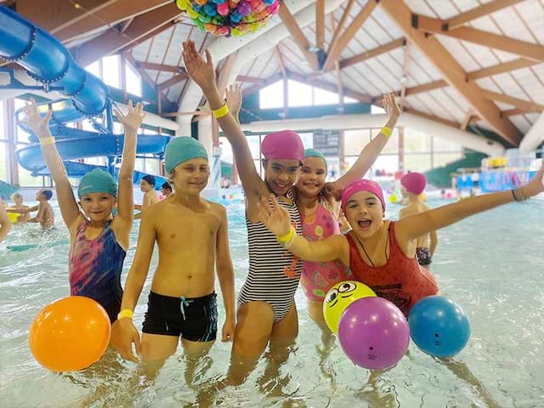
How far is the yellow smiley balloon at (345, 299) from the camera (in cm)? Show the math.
Edge pixels: (327, 326), (368, 286)
Physical size ≈ 27.6 cm
Apparent size = sqrt((368 - 327)^2 + (326 - 286)^2) = 57 px
Focal length ≈ 410 px
Depth = focal length * physical size / apparent size = 410 * 27.6 / 57 = 198.5 cm
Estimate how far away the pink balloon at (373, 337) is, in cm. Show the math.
Edge pixels: (337, 333), (410, 333)
Physical size ≈ 29.9 cm
Apparent size = 410 - 337 = 73 px
Depth = focal length * physical size / apparent size = 410 * 29.9 / 73 = 167.9 cm
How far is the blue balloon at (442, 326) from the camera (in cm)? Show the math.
Edge pixels: (409, 326), (470, 326)
Physical size ≈ 29.4 cm
Apparent size = 470 - 409 = 61 px
Depth = focal length * physical size / apparent size = 410 * 29.4 / 61 = 197.6 cm
